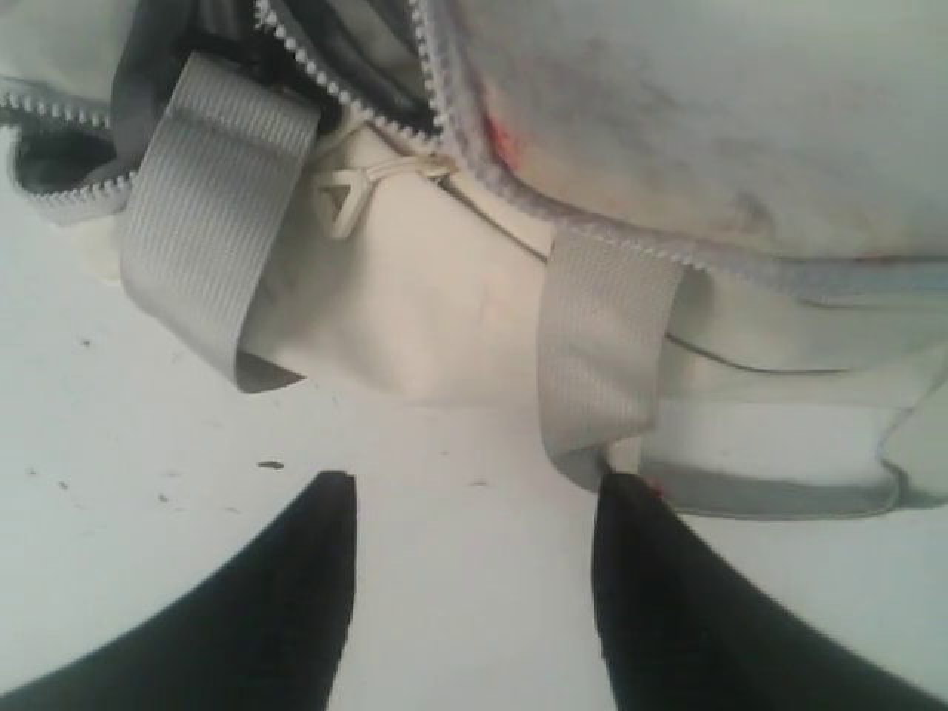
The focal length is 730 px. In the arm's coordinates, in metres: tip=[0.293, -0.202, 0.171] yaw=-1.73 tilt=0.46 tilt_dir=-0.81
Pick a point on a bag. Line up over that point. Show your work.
Bag: pixel (511, 251)
Where the gripper would land: (350, 409)
Gap right in the picture ≈ 0.036 m
Gap up in the picture ≈ 0.052 m
Picture right, in the arm's axes = (cos(yaw), sin(yaw)) = (cos(-1.73), sin(-1.73)) = (-0.159, -0.987)
Picture up, in the arm's axes = (-sin(yaw), cos(yaw)) = (0.987, -0.159)
Move = gap right * picture right + gap up * picture up = 0.036 * (-0.159, -0.987) + 0.052 * (0.987, -0.159) = (0.046, -0.044) m
New position = tip + move = (0.293, -0.202) + (0.046, -0.044) = (0.339, -0.246) m
Length of the move = sqrt(0.046^2 + (-0.044)^2) = 0.064 m
Already lined up (within 0.02 m)? 0.064 >= 0.02, so no
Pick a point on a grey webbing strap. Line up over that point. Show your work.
Grey webbing strap: pixel (222, 166)
Where the gripper would land: (350, 409)
Gap right in the picture ≈ -0.043 m
Gap up in the picture ≈ 0.074 m
Picture right, in the arm's axes = (cos(yaw), sin(yaw)) = (cos(-1.73), sin(-1.73)) = (-0.159, -0.987)
Picture up, in the arm's axes = (-sin(yaw), cos(yaw)) = (0.987, -0.159)
Move = gap right * picture right + gap up * picture up = -0.043 * (-0.159, -0.987) + 0.074 * (0.987, -0.159) = (0.080, 0.031) m
New position = tip + move = (0.293, -0.202) + (0.080, 0.031) = (0.373, -0.171) m
Length of the move = sqrt(0.080^2 + 0.031^2) = 0.086 m
Already lined up (within 0.02 m)? 0.086 >= 0.02, so no
